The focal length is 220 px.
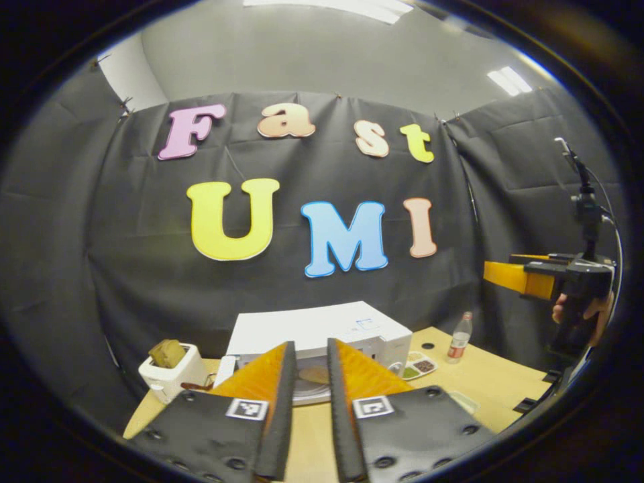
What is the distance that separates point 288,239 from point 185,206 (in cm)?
42.3

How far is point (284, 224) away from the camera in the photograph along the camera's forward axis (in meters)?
0.792

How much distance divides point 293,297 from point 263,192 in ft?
1.527

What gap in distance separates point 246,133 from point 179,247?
0.614 metres

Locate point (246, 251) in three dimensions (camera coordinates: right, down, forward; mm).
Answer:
(-267, 41, 725)

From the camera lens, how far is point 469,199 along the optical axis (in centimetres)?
108.0

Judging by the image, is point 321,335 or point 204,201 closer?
point 321,335

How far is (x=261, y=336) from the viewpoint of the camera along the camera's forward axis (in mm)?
468

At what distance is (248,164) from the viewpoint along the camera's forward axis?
0.779m

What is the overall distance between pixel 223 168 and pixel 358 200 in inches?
22.99

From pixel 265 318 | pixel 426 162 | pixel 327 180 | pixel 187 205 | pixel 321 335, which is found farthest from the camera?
pixel 426 162

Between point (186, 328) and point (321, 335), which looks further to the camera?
point (186, 328)

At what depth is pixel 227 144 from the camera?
0.760m

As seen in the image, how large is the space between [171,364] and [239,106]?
3.986 ft

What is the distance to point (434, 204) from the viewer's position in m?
1.019

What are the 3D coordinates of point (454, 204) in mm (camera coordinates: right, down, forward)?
(768, -246, 1056)

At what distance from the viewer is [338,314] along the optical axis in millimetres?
608

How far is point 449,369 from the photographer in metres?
0.529

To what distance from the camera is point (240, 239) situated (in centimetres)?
72.3

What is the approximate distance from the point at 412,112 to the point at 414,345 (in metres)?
1.576

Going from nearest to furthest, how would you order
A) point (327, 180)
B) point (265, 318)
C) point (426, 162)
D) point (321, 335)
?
point (321, 335), point (265, 318), point (327, 180), point (426, 162)

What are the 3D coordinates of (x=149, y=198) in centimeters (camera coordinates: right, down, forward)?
(-66.0, -19.4, 61.7)

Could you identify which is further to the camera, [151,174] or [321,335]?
[151,174]
